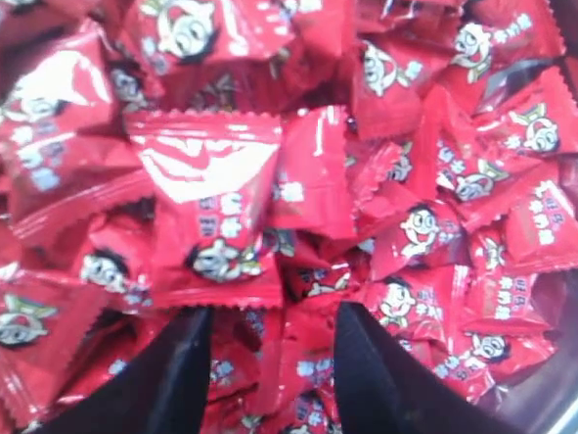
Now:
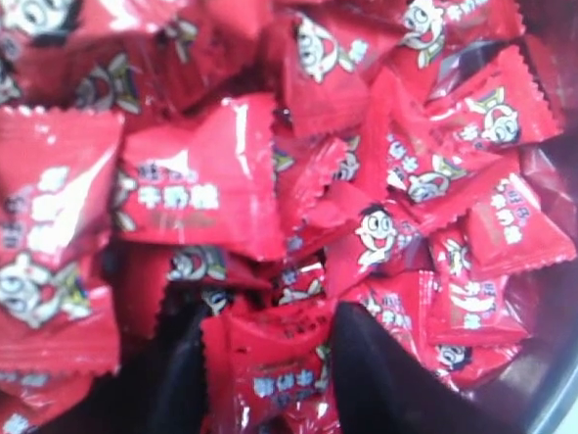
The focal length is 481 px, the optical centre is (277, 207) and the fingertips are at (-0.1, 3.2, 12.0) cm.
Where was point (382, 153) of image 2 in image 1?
[433, 157]
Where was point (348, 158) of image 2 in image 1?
[402, 160]
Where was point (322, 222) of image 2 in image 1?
[375, 213]
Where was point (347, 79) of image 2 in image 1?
[404, 94]
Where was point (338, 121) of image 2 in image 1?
[395, 129]
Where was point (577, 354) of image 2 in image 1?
out of view
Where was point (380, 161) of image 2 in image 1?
[431, 164]
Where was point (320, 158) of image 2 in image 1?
[377, 158]
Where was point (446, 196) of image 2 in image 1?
[490, 196]
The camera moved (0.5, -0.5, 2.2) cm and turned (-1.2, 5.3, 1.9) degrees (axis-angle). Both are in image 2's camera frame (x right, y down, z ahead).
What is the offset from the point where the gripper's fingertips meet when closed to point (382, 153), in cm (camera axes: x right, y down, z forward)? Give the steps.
In image 1: (433, 157)
Lens distortion: small
Without the rotation = (433, 157) rotated by (1.2, -5.3, -1.9) degrees = (384, 144)
Shift in y = 144 - 153 = -9 px, too small to triangulate
Depth by eye ≈ 12.3 cm
Right of the camera = (x - centre x) * depth / focal length = (382 - 277) * 12.3 / 481 = 2.7 cm
Down from the camera = (y - centre y) * depth / focal length = (153 - 207) * 12.3 / 481 = -1.4 cm
From the fingertips = (right, down, depth) - fingertips = (2.7, -1.4, 12.3) - (-0.1, 3.2, 12.0) = (2.8, -4.6, 0.3) cm
If I closed now, would that point be between the fingertips? no
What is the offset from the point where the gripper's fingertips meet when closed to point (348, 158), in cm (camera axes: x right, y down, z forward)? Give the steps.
In image 1: (402, 160)
Lens distortion: small, but the shift is too small to rely on once the turn is undone
Depth by eye ≈ 12.0 cm
Right of the camera = (x - centre x) * depth / focal length = (348 - 277) * 12.0 / 481 = 1.8 cm
Down from the camera = (y - centre y) * depth / focal length = (158 - 207) * 12.0 / 481 = -1.2 cm
From the fingertips = (right, down, depth) - fingertips = (1.8, -1.2, 12.0) - (-0.1, 3.2, 12.0) = (1.9, -4.4, 0.0) cm
If I closed now, would that point be between the fingertips? no
